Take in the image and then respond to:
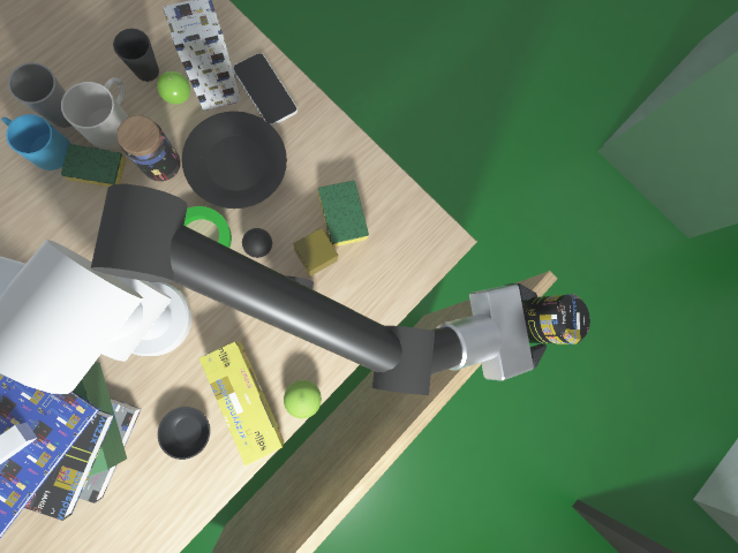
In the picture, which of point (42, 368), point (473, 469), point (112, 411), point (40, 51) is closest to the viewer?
point (42, 368)

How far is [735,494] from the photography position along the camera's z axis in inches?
70.60

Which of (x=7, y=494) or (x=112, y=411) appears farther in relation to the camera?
(x=112, y=411)

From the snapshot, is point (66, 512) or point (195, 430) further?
point (195, 430)

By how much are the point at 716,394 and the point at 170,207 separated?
2290 mm

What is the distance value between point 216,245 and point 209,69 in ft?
1.780

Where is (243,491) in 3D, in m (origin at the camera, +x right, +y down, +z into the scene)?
(-0.442, 0.759, 1.748)

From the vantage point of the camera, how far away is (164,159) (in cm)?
88.8

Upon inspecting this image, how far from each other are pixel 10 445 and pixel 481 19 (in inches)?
87.57

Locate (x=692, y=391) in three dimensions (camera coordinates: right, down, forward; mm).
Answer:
(1303, 462, 1994)

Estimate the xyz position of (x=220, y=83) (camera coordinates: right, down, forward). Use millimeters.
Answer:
(-276, -360, 924)

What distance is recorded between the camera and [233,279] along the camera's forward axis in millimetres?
468

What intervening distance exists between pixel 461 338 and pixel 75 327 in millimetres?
415

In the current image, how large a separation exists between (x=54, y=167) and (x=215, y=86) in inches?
13.41

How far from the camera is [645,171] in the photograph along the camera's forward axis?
1.997 metres

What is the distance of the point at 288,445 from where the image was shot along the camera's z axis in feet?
5.869

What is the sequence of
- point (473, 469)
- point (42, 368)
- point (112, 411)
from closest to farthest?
1. point (42, 368)
2. point (112, 411)
3. point (473, 469)

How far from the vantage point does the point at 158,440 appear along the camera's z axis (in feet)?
2.824

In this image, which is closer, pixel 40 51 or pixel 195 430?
pixel 195 430

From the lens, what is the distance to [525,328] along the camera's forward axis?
68.2 cm

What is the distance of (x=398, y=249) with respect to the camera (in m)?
0.997

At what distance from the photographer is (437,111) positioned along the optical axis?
2.060 m

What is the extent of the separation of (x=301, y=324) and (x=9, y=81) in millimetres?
749
